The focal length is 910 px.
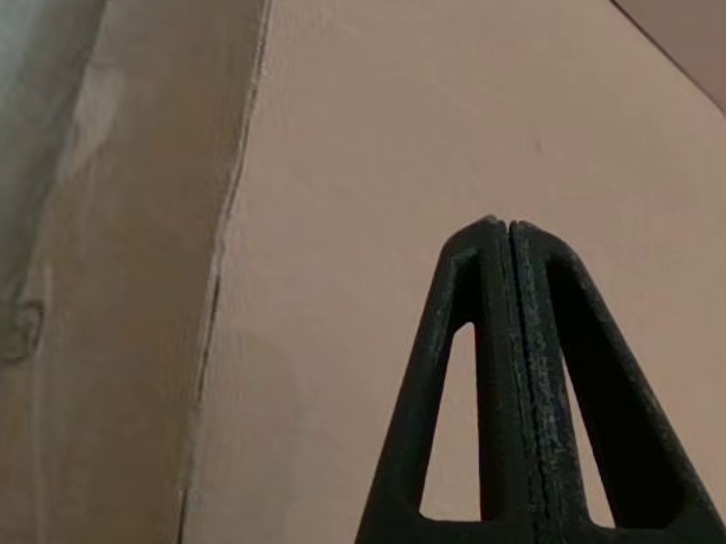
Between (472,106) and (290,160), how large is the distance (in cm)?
7.0

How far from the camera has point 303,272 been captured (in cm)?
20.3

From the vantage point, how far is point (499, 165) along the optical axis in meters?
0.26

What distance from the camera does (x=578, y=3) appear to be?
0.974ft

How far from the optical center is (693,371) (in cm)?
30.8

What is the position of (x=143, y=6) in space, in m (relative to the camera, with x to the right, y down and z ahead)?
(-0.044, -0.053, 0.187)

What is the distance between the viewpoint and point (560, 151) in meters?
0.28

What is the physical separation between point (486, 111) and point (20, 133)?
125mm

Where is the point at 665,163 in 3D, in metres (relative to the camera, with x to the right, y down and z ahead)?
(0.108, -0.039, 0.322)

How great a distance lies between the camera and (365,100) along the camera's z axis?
228 millimetres

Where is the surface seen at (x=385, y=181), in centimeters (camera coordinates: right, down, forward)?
(0.5, -2.2, 22.8)

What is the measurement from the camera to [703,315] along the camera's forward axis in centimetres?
32.4

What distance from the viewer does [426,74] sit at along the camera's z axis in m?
0.24

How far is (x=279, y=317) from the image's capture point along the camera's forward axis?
0.19 meters

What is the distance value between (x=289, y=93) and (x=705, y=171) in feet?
0.65
